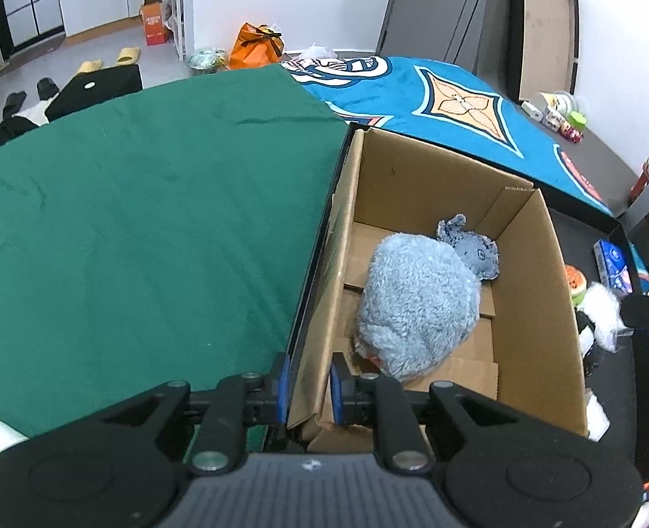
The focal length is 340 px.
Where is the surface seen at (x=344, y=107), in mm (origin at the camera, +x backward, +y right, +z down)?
(-438, 29, -217)

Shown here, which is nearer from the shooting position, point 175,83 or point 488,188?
point 488,188

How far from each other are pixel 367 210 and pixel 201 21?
1.309m

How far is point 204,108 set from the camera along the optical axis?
40.0 centimetres

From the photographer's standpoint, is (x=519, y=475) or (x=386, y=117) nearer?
(x=519, y=475)

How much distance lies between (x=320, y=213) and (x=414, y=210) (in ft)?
0.298

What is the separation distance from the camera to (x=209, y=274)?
0.271 m

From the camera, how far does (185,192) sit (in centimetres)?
31.7

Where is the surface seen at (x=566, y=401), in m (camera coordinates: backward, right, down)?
(-0.151, 0.144, 0.078)

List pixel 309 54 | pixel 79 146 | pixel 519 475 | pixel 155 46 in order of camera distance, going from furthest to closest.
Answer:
pixel 155 46 → pixel 309 54 → pixel 79 146 → pixel 519 475

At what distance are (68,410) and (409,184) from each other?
0.322 m

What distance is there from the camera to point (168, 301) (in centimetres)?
25.2

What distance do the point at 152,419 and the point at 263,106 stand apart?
1.406ft

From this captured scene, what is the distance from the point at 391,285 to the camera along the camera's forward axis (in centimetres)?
19.2

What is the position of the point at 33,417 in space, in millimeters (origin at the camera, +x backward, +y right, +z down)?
(-173, -228, 119)

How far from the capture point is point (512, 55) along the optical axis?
60.7 centimetres

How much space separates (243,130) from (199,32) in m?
1.128

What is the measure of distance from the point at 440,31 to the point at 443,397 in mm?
1530

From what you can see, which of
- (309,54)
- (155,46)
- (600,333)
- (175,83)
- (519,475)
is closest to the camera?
(519,475)

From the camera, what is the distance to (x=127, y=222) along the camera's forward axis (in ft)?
0.948

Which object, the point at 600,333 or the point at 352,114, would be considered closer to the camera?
the point at 600,333

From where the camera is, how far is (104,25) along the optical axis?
1.576 m

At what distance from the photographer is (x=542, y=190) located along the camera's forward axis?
36.4 centimetres
